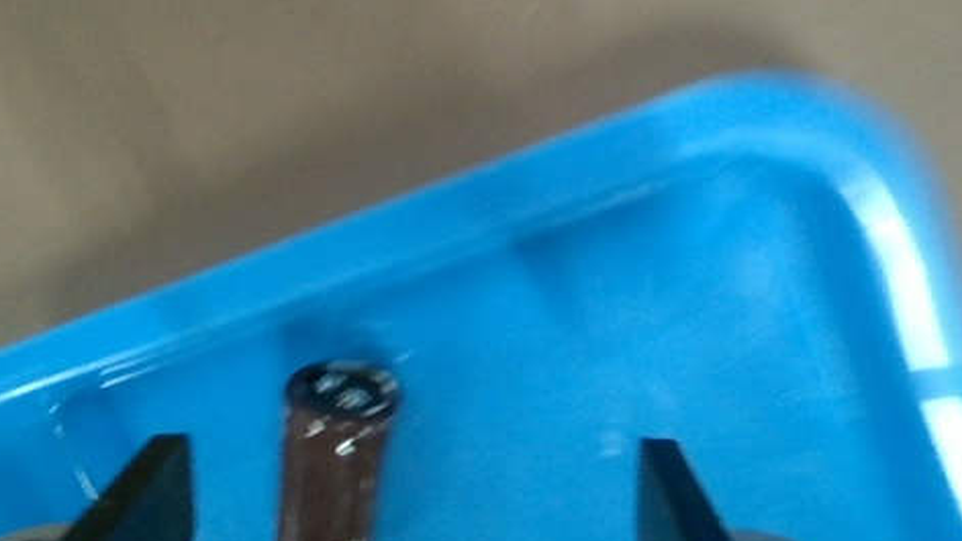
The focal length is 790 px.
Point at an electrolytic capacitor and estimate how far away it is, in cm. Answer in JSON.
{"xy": [333, 488], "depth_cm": 19.3}
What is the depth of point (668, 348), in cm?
19.6
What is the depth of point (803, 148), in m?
0.152
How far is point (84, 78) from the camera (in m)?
0.210
